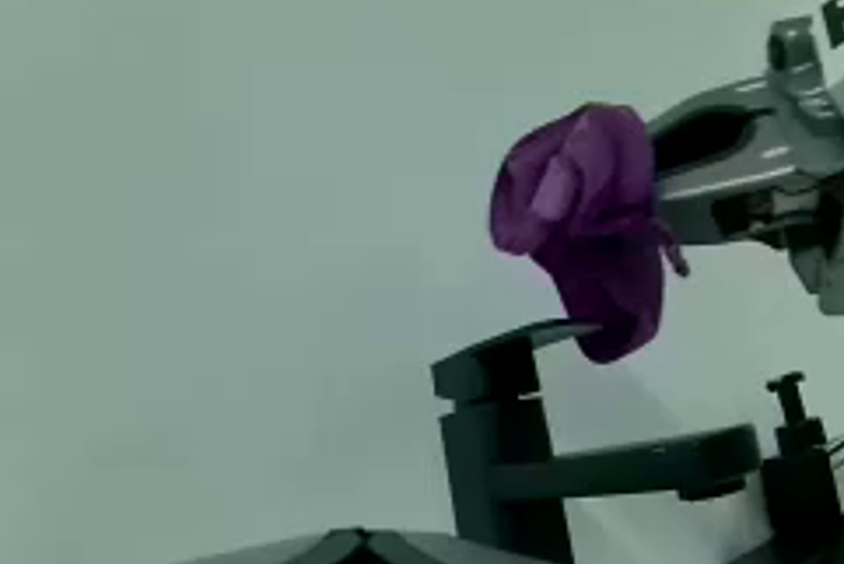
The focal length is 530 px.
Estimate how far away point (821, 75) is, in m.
0.17
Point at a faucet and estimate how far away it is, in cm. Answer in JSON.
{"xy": [548, 464], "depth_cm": 20.9}
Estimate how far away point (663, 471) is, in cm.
15.9
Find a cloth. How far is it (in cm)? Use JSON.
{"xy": [583, 222], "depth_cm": 22.1}
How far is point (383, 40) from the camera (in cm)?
43.0
